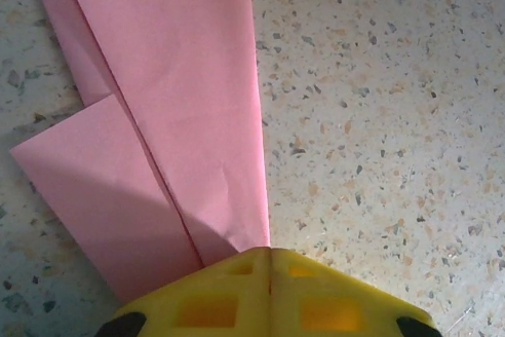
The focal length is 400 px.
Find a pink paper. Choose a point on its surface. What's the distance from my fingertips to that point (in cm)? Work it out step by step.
Where the fingertips would meet: at (269, 273), depth ≈ 9.3 cm
Pink paper: at (98, 183), depth ≈ 8.6 cm
Ahead = object depth − fingertip depth = 8.6 − 9.3 = -0.7 cm
Right of the fingertips ≈ -3.7 cm
Down from the fingertips ≈ -2.2 cm
Distance = √(ahead² + right² + down²) = √((-0.7)² + (-3.7)² + (-2.2)²) = 4.4 cm
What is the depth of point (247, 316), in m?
0.064
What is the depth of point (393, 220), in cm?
11.4
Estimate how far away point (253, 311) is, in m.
0.066
